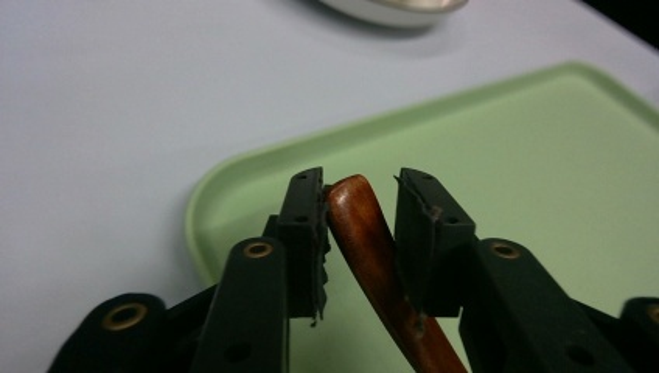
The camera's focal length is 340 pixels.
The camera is 12.7 cm above the work surface.
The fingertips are 3.8 cm off the work surface.
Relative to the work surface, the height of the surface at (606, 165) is 0.0 cm.
